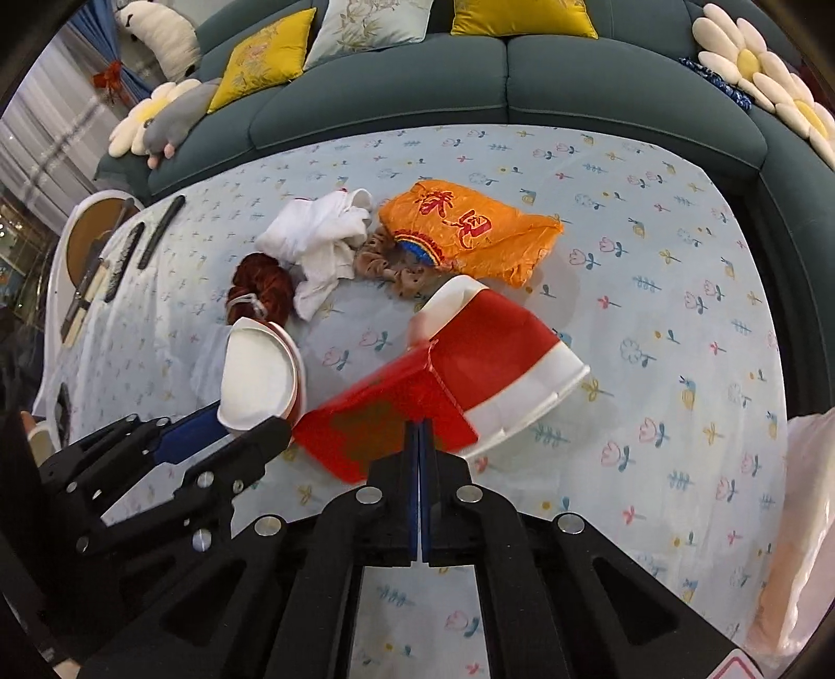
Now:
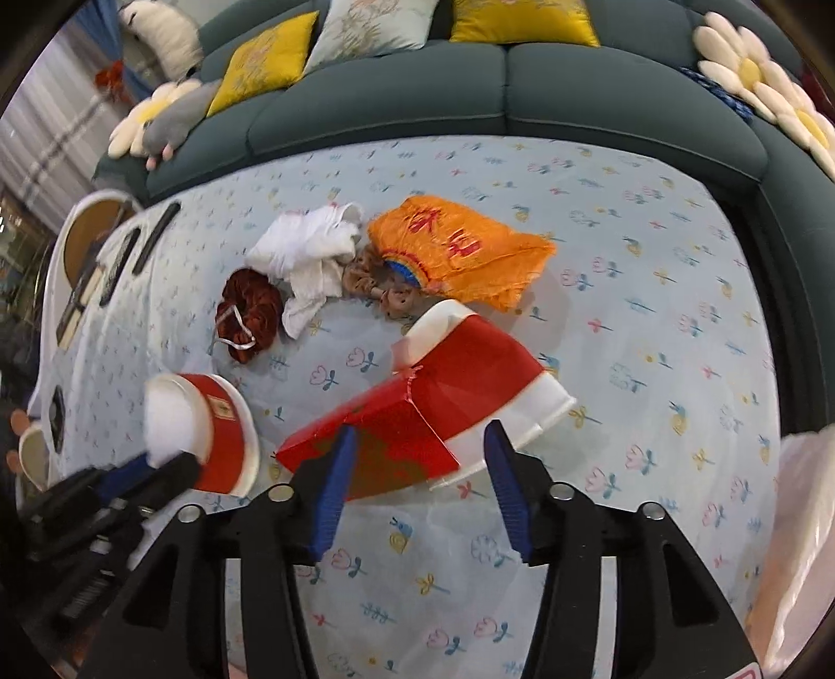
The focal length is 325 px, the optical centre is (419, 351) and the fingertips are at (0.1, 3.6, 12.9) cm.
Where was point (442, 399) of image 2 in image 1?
[459, 371]
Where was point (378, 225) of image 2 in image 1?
[388, 209]
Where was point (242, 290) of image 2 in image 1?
[253, 275]
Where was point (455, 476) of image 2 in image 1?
[475, 448]
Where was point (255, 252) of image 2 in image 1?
[266, 237]
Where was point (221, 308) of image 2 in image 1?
[232, 294]
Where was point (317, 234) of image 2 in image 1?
[328, 217]
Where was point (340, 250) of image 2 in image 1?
[352, 231]
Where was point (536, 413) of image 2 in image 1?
[553, 383]
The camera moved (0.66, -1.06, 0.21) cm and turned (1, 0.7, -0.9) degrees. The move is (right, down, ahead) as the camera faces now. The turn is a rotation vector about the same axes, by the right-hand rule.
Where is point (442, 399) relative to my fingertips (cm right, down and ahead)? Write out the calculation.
Match in image 1: (459, 371)
Lens distortion: small
With the camera's turn undone = (459, 371) rotated by (-1, -0.7, 0.9) degrees = (455, 377)
Disparity in y = 377 - 399 = -22 px
Pixels from centre = 377 - 351 = 26 px
Depth = (focal length * move down - pixels from centre * move ahead) / disparity = (325 * (-1.06) - 26 * 0.21) / (-22) = (-344.5 - 5.46) / (-22) = -349.96 / (-22) = 15.9 cm
Right of the camera = (x - centre x) * depth / focal length = (442 - 419) * 15.9 / 325 = 1.1 cm
Down from the camera = (y - centre y) * depth / focal length = (399 - 351) * 15.9 / 325 = 2.3 cm
From the fingertips = (right, down, depth) - fingertips = (1.1, 2.3, 15.9) - (0.1, 3.6, 12.9) = (1.0, -1.3, 3.0) cm
Between the fingers? no
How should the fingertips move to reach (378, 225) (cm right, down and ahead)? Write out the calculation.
Match in image 1: (388, 209)
Lens distortion: too large to triangulate
Depth ≈ 22.8 cm
Right of the camera ≈ -3.1 cm
Down from the camera ≈ -9.4 cm
From the fingertips = (right, down, depth) - fingertips = (-3.1, -9.4, 22.8) - (0.1, 3.6, 12.9) = (-3.2, -13.0, 9.9) cm
Between the fingers? no
